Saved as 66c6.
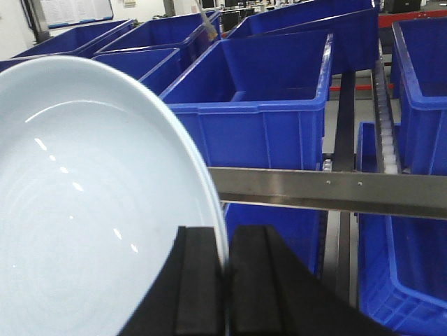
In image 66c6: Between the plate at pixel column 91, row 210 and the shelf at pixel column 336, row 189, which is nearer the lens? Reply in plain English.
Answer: Comparing the shelf at pixel column 336, row 189 and the plate at pixel column 91, row 210, the smaller distance from the camera belongs to the plate.
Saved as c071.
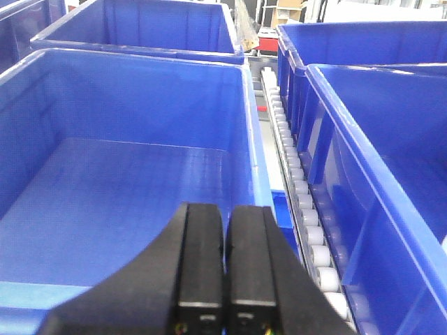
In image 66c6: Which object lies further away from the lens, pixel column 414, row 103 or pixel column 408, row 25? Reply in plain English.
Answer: Checking pixel column 414, row 103 against pixel column 408, row 25, the farther from the camera turns out to be pixel column 408, row 25.
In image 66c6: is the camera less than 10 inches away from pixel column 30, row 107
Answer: yes
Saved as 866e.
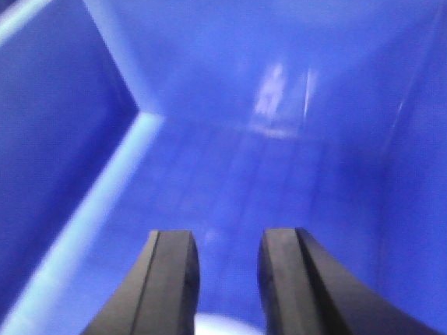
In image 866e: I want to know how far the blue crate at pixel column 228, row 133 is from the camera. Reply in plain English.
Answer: The range from the camera to the blue crate at pixel column 228, row 133 is 17.7 inches.
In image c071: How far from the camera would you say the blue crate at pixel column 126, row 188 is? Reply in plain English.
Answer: From where the picture was taken, the blue crate at pixel column 126, row 188 is about 20.3 inches away.
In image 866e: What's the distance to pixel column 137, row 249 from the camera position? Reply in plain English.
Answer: In camera coordinates, pixel column 137, row 249 has a depth of 14.8 inches.
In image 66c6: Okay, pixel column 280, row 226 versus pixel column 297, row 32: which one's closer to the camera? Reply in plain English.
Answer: Of pixel column 280, row 226 and pixel column 297, row 32, the one in front from the camera's view is pixel column 297, row 32.
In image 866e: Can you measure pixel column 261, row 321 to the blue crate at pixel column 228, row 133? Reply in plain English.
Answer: In the real scene, pixel column 261, row 321 and the blue crate at pixel column 228, row 133 are separated by 8.2 inches, point to point.
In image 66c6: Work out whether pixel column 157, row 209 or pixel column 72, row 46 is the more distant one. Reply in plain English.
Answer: Between pixel column 157, row 209 and pixel column 72, row 46, the object deeper in the scene is pixel column 72, row 46.
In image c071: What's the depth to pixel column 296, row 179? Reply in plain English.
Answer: Seen from the camera, pixel column 296, row 179 lies at a depth of 23.7 inches.
